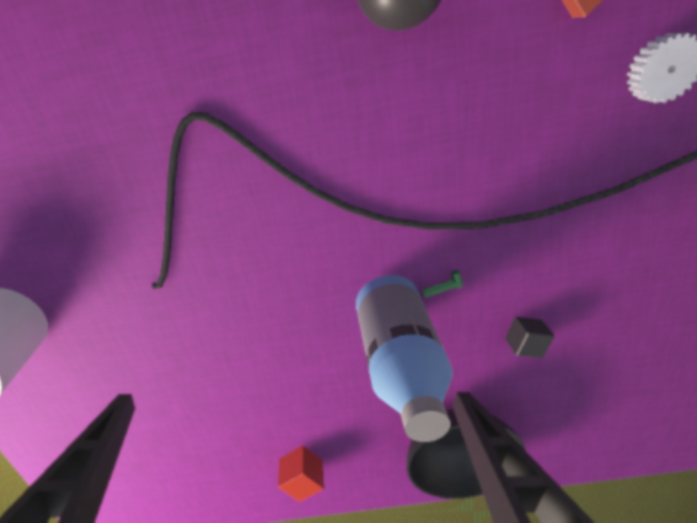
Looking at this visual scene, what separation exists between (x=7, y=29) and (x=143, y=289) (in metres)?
0.22

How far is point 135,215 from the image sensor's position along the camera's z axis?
0.35 metres

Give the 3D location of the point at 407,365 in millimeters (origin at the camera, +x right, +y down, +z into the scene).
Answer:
(41, 74, 311)

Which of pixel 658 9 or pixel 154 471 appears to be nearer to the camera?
pixel 658 9

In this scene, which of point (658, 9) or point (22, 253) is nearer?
point (658, 9)

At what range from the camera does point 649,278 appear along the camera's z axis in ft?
1.43

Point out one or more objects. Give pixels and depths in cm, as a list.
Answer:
- bottle (405, 355): 31.4 cm
- block (301, 474): 47.9 cm
- bowl (446, 464): 52.7 cm
- hex key (445, 285): 40.9 cm
- cube (529, 337): 42.2 cm
- gear (667, 67): 32.9 cm

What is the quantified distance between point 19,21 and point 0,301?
9.28 inches

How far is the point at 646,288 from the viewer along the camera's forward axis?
1.452ft

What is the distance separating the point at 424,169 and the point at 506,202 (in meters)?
0.08

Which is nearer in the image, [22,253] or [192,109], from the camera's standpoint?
[192,109]

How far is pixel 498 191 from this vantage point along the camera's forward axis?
0.38 metres

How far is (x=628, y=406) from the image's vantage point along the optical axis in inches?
20.69

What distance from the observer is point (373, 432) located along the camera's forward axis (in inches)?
20.11

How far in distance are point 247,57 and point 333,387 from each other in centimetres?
33.6

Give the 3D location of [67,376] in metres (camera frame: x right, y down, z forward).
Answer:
(-0.301, 0.124, 0.426)

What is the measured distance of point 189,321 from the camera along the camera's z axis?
1.337 ft

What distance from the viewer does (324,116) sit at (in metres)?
0.33
